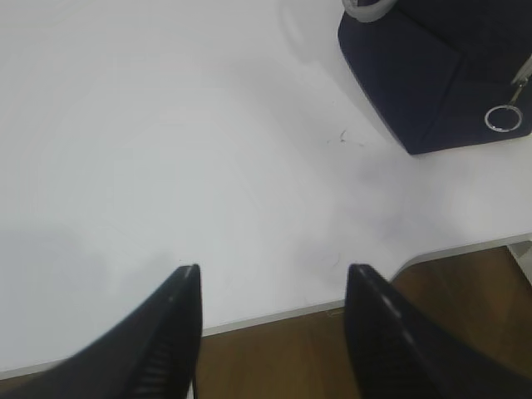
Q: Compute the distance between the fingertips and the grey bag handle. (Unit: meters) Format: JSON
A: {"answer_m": 0.364}
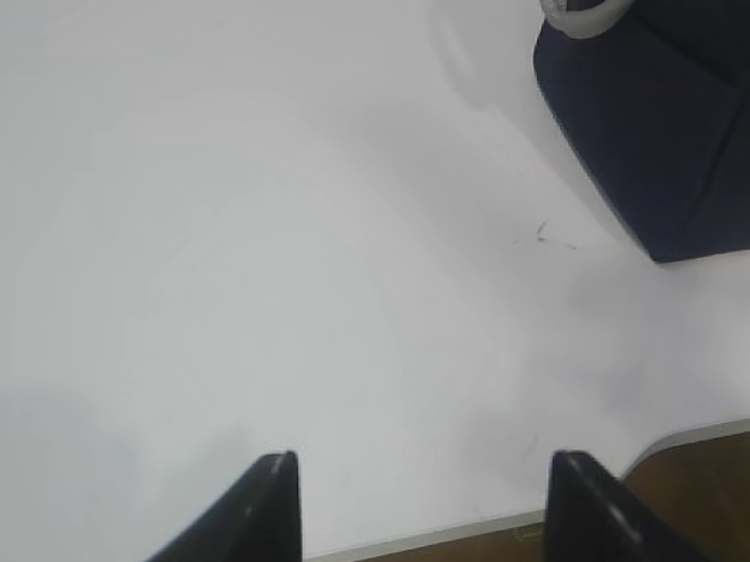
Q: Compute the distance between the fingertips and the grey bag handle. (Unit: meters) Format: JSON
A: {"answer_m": 0.366}
